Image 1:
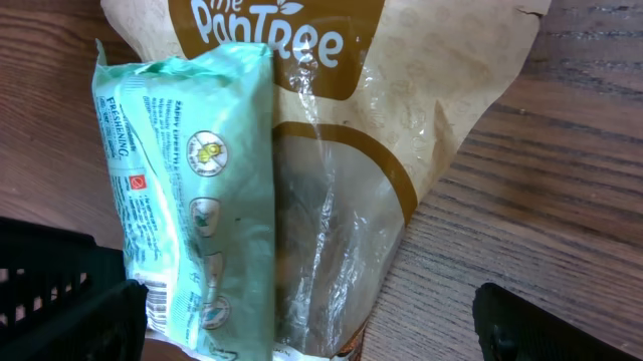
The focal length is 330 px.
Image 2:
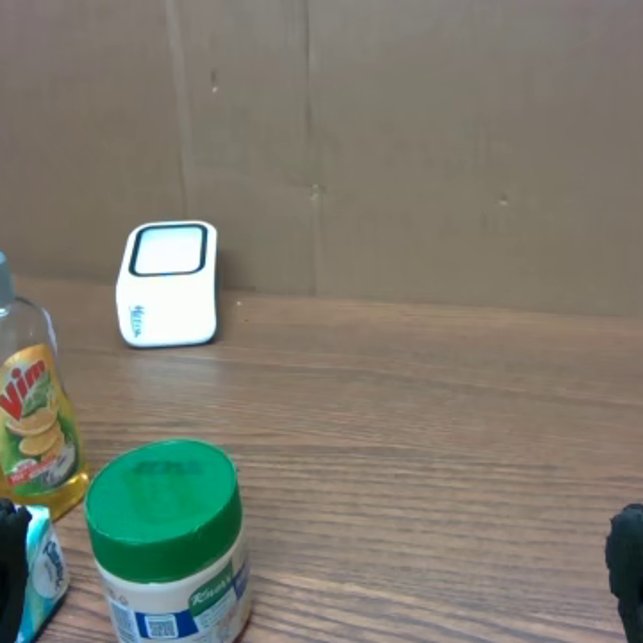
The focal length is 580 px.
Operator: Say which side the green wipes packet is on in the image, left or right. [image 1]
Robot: left
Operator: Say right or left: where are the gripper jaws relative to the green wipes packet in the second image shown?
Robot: right
